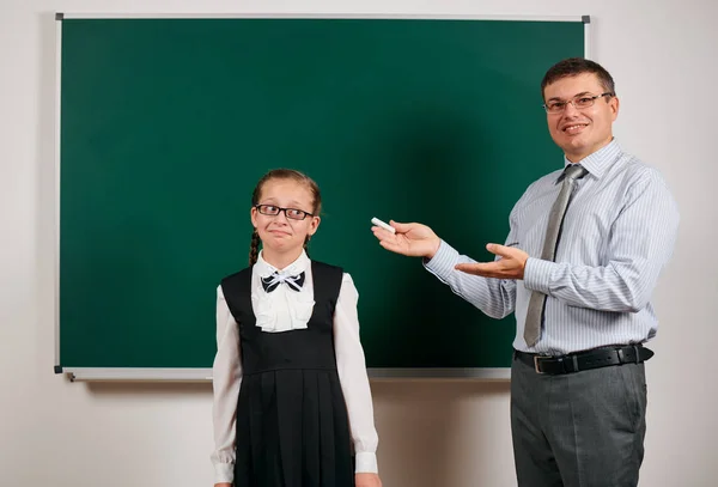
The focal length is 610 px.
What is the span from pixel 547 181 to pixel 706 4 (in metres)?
1.24

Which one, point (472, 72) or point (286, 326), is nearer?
point (286, 326)

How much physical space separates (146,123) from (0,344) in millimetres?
1056

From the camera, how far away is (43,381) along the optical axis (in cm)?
244

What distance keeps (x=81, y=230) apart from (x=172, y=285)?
0.41 m

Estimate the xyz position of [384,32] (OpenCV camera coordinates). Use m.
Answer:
(0.10, -0.81, 2.35)

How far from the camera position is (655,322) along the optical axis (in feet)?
5.44

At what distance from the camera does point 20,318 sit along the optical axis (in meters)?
2.43

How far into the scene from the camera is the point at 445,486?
2.43 m

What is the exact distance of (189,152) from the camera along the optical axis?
2354mm

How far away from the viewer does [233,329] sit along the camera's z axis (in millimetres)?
1683

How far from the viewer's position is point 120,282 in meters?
2.36

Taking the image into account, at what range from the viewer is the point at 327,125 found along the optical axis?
2348 mm

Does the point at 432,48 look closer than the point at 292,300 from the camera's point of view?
No

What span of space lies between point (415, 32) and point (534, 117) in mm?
562

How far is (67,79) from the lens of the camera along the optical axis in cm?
236

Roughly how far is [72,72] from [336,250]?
124cm

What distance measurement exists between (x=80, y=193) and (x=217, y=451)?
1.25 meters

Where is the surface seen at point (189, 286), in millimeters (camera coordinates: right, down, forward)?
(-653, 166, 2352)

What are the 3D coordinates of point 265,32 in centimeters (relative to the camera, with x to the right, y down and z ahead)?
(-36, -81, 236)

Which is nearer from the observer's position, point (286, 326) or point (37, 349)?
point (286, 326)
